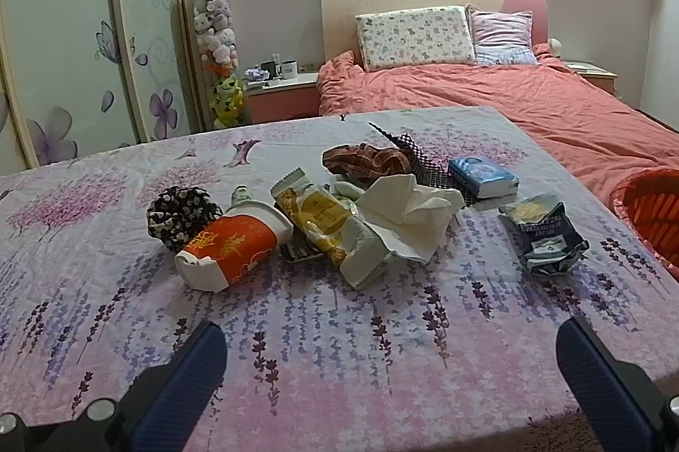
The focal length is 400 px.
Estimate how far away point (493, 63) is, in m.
2.192
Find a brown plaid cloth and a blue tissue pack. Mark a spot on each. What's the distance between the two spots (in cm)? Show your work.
Brown plaid cloth: at (364, 160), depth ≈ 39.1 cm
Blue tissue pack: at (484, 176), depth ≈ 42.0 cm
Offset across the image ≈ 12.7 cm
Depth offset = 42.0 - 39.1 = 2.9 cm
Distance = sqrt(offset across the image^2 + depth offset^2) = sqrt(12.7^2 + 2.9^2) = 13.0 cm
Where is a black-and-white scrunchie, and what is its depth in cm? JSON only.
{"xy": [182, 212], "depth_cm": 34.2}
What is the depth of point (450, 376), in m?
0.237
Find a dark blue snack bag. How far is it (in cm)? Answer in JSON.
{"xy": [546, 238], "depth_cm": 32.2}
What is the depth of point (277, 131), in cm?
62.9
